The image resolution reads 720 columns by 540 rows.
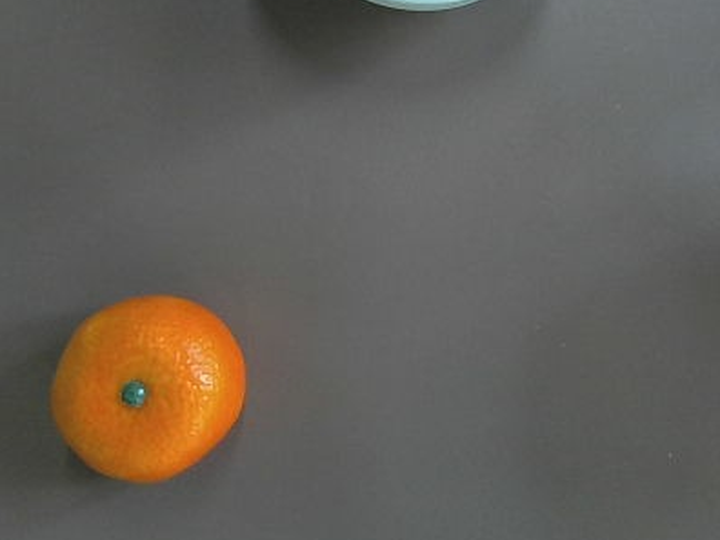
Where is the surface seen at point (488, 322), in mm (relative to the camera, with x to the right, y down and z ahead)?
(57, 23, 371)

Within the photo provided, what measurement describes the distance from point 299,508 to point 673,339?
0.588 ft

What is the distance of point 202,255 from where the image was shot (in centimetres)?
37.7

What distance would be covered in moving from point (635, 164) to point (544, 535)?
168mm

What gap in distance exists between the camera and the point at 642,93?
369 mm

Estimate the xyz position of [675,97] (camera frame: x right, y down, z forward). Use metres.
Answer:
(0.144, -0.078, 0.368)

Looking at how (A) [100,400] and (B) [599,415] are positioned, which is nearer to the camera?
(A) [100,400]

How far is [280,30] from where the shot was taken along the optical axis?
37.7 centimetres

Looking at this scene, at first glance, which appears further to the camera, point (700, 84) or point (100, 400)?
point (700, 84)

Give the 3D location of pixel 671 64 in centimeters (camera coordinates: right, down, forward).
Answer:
(14.3, -9.4, 36.9)

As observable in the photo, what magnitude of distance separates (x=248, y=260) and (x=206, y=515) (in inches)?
4.30

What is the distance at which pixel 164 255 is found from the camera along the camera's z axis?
0.378m

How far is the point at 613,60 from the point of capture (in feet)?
1.214

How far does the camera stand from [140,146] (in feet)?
1.244

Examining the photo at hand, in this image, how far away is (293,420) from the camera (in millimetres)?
374

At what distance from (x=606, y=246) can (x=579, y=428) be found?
0.081 m

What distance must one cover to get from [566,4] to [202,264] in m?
0.202

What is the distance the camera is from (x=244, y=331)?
0.376m

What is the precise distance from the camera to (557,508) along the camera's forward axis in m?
0.368

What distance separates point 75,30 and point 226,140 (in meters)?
0.084

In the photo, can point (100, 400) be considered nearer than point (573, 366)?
Yes
